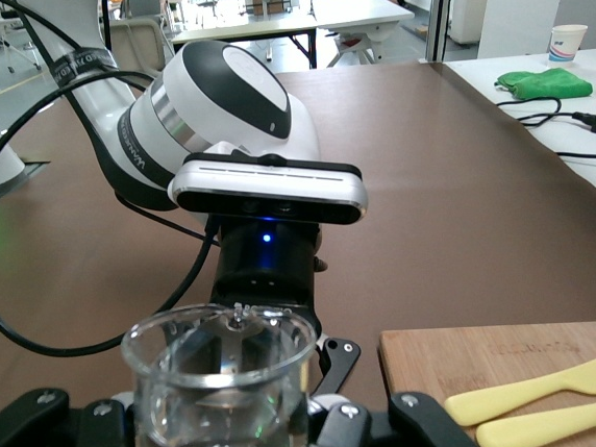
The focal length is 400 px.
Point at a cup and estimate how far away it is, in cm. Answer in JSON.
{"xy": [254, 407], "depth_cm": 9.6}
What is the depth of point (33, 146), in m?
0.931
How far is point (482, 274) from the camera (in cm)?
42.9
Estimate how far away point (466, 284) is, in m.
0.418
